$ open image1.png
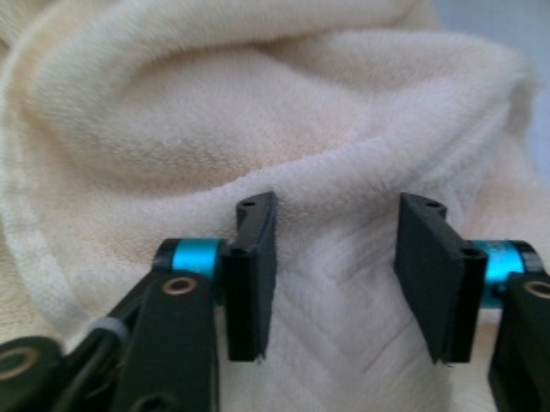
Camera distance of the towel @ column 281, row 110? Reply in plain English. The camera sees the towel @ column 281, row 110 at a depth of 13.5 centimeters.
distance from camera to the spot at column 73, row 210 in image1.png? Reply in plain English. The spot at column 73, row 210 in image1.png appears at a camera distance of 10.8 centimeters.
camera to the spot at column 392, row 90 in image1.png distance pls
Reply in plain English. The camera is separated from the spot at column 392, row 90 in image1.png by 14.3 centimeters.
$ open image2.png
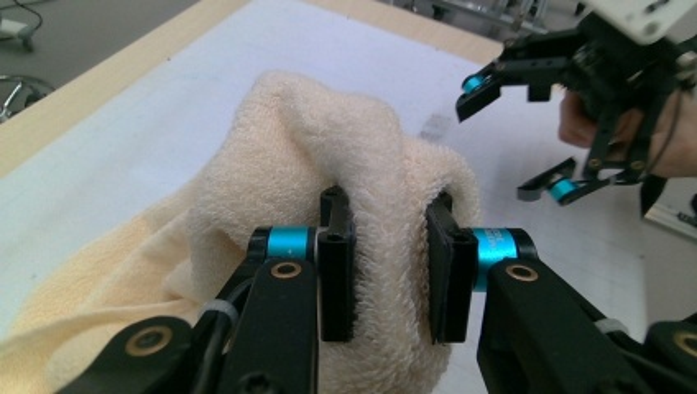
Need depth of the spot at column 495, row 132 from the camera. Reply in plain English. The estimated depth of the spot at column 495, row 132 from the camera is 38.1 centimeters.
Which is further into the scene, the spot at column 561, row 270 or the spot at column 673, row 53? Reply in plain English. Out of the spot at column 561, row 270 and the spot at column 673, row 53, the one further from the camera is the spot at column 561, row 270.
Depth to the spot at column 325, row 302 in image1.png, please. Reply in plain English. The depth of the spot at column 325, row 302 in image1.png is 11.4 centimeters.
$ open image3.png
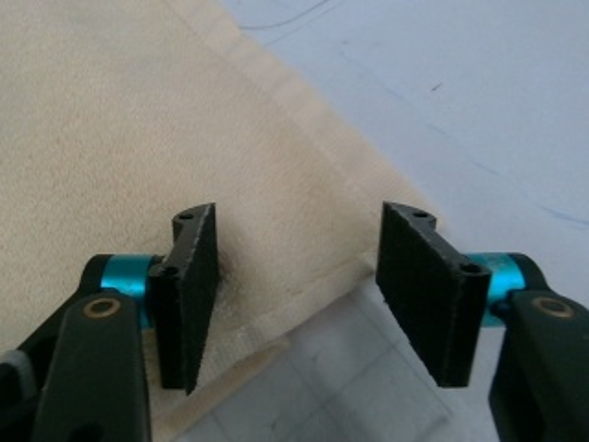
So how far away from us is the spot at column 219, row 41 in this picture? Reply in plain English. Along the camera's viewing axis, the spot at column 219, row 41 is 15.9 centimeters out.
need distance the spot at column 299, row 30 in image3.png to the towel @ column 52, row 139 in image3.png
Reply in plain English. The actual distance between the spot at column 299, row 30 in image3.png and the towel @ column 52, row 139 in image3.png is close to 10.4 centimeters.
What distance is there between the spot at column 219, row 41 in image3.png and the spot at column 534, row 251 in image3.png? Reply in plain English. Going straight from the spot at column 219, row 41 in image3.png to the spot at column 534, row 251 in image3.png covers 13.3 centimeters.
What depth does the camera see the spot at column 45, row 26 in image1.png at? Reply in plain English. Seen from the camera, the spot at column 45, row 26 in image1.png lies at a depth of 11.7 centimeters.
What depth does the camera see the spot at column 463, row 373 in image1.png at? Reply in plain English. The depth at the spot at column 463, row 373 in image1.png is 10.8 centimeters.
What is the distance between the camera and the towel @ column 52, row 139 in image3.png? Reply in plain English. The towel @ column 52, row 139 in image3.png is at a depth of 14.0 centimeters.
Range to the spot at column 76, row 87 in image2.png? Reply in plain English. The spot at column 76, row 87 in image2.png sits 36.0 centimeters from the camera.
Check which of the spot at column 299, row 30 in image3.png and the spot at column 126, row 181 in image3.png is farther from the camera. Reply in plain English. Of the two, the spot at column 299, row 30 in image3.png and the spot at column 126, row 181 in image3.png, the farther is the spot at column 299, row 30 in image3.png.
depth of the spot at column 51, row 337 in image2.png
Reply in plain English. The distance between the lens and the spot at column 51, row 337 in image2.png is 19.6 centimeters.
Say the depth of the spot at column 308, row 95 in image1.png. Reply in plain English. The spot at column 308, row 95 in image1.png has a depth from the camera of 14.2 centimeters.
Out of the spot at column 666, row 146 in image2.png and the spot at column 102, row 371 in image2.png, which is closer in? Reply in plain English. The nearer to the camera, of the spot at column 666, row 146 in image2.png and the spot at column 102, row 371 in image2.png, is the spot at column 102, row 371 in image2.png.
